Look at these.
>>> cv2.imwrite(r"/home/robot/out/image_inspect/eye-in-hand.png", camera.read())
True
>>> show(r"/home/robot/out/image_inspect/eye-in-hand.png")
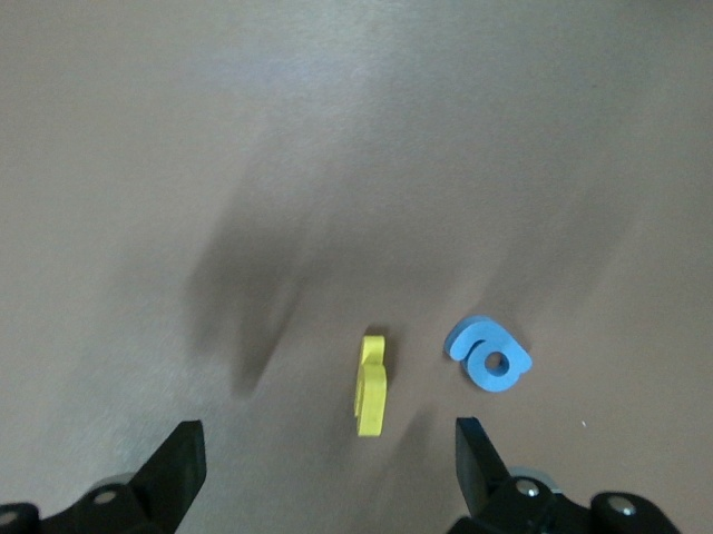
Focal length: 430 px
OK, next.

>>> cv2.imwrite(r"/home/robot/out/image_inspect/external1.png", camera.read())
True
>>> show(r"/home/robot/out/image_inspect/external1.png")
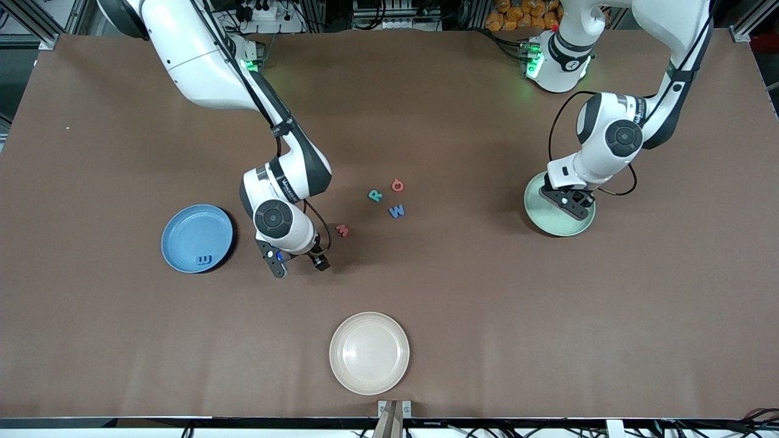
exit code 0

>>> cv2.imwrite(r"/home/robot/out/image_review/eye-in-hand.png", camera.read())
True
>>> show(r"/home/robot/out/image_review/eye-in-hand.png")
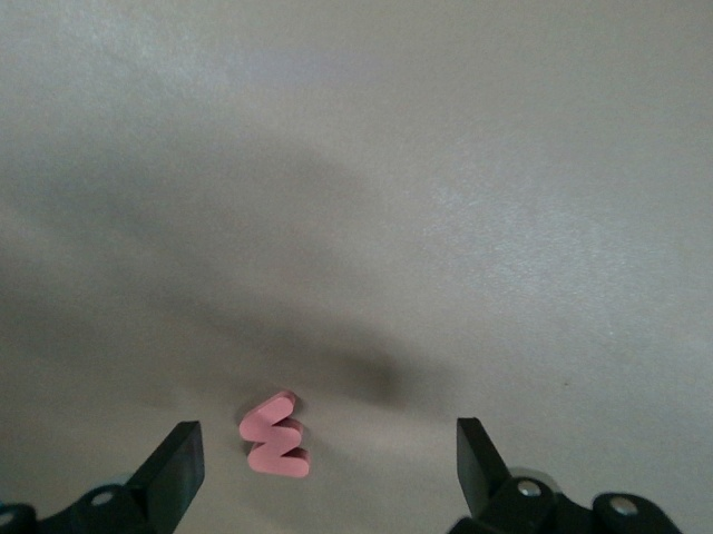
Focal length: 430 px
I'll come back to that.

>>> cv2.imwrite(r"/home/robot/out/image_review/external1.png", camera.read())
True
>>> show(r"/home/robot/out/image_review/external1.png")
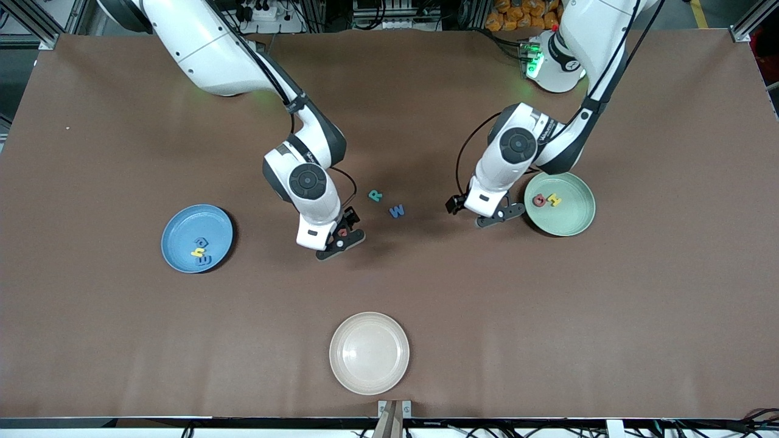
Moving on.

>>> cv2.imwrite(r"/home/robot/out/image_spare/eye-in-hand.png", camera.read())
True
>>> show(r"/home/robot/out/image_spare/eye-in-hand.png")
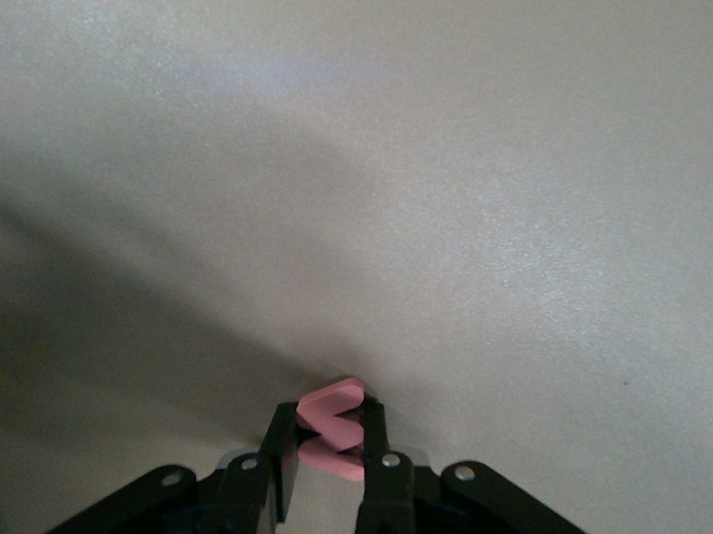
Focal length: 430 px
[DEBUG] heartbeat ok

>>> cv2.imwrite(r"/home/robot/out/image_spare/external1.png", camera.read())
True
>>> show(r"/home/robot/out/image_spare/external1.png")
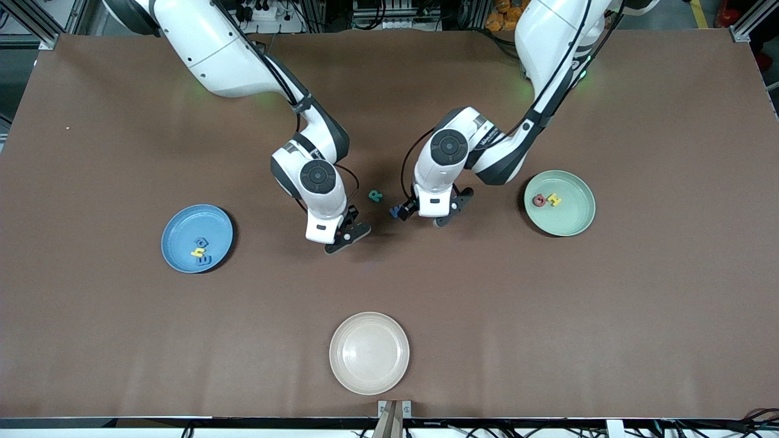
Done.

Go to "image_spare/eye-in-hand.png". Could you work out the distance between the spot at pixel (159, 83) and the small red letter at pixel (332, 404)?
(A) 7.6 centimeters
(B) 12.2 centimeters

(B)

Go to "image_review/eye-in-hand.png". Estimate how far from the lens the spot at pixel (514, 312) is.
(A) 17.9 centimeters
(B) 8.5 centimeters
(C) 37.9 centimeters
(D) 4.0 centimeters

(A)

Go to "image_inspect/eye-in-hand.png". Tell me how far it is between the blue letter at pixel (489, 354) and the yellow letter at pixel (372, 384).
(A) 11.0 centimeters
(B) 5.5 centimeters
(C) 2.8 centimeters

(B)

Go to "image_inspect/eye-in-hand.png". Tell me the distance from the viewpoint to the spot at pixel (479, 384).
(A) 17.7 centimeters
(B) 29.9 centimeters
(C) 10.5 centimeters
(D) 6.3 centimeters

(A)

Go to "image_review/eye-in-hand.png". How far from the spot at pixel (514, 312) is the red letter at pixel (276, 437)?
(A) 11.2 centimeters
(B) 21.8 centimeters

(A)

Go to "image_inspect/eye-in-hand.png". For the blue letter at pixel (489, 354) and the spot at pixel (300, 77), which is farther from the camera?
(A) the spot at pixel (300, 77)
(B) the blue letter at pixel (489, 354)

(B)

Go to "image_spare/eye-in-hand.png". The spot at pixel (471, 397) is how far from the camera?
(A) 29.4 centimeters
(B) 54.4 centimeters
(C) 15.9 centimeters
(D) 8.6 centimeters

(C)

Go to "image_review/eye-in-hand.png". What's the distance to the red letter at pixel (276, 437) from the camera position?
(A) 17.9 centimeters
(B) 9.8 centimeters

(A)

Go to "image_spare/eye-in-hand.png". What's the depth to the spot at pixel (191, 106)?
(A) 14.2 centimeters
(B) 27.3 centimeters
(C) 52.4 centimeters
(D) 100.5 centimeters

(A)

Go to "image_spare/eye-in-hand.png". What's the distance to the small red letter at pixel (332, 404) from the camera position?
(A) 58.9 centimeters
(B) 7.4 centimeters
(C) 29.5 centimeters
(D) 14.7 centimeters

(D)

